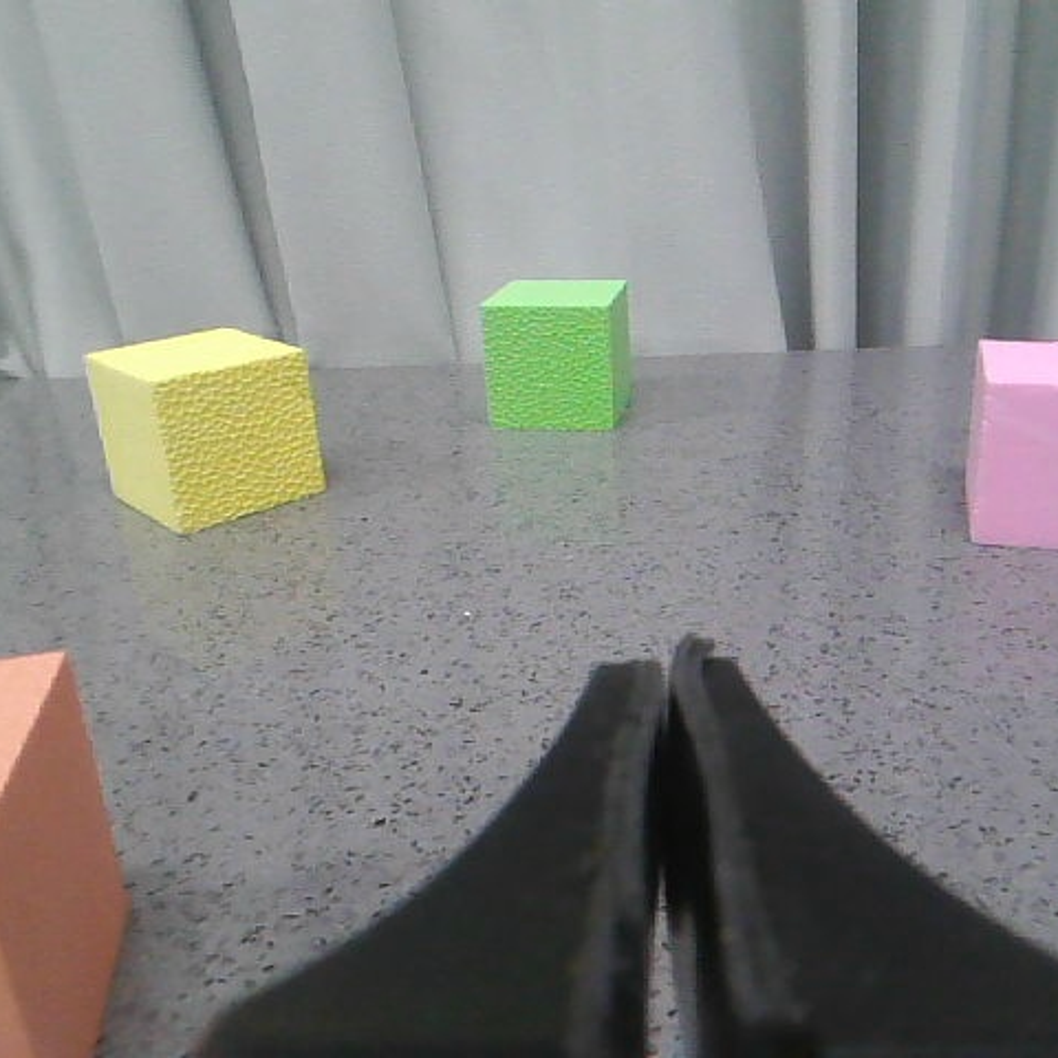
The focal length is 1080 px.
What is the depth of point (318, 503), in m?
0.431
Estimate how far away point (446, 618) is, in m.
0.337
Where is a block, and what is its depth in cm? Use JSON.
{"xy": [208, 424], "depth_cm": 40.1}
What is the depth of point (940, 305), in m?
0.658
